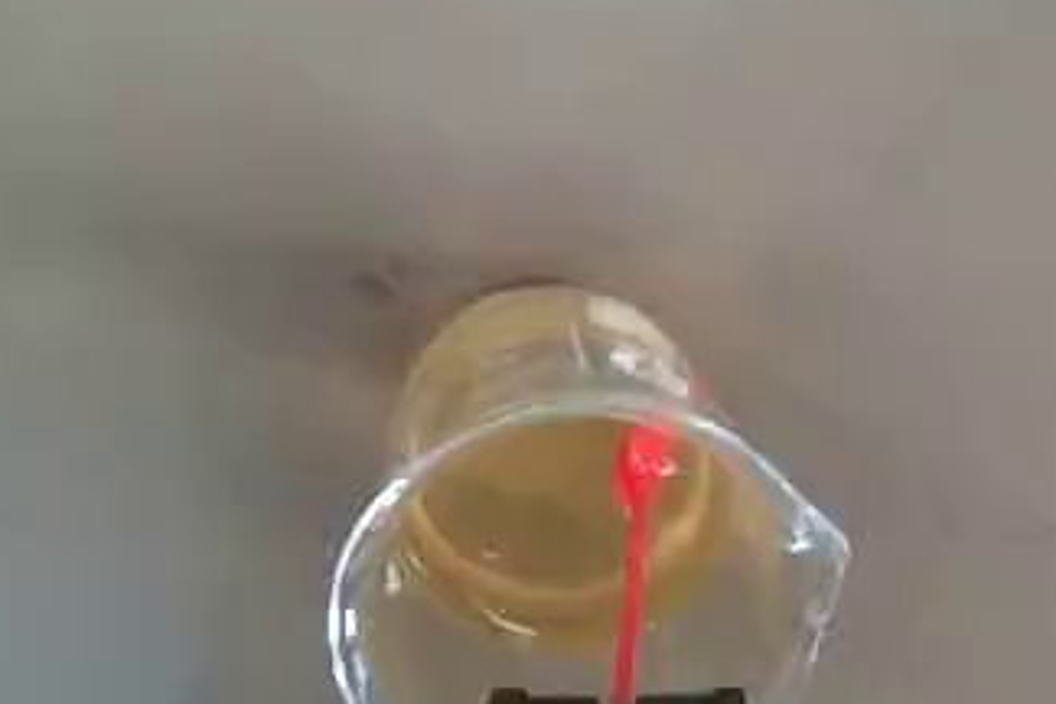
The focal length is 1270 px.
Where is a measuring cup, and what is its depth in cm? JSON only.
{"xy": [480, 562], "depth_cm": 26.9}
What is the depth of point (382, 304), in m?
0.27
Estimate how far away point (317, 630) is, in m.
0.29
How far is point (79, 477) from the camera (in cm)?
27.5
